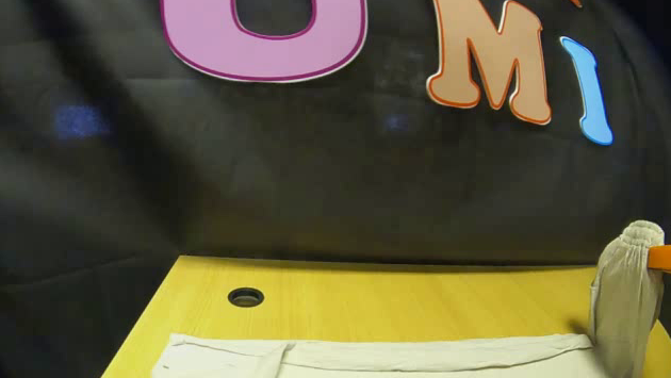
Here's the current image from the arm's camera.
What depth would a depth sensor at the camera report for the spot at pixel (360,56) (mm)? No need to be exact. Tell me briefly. The depth is 465 millimetres.
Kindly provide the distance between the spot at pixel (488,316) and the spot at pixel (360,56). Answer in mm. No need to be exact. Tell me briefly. 468 millimetres or so.
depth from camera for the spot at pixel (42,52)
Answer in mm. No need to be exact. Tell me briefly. Approximately 329 millimetres.
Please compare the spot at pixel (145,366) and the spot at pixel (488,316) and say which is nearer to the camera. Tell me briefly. The spot at pixel (145,366) is closer.
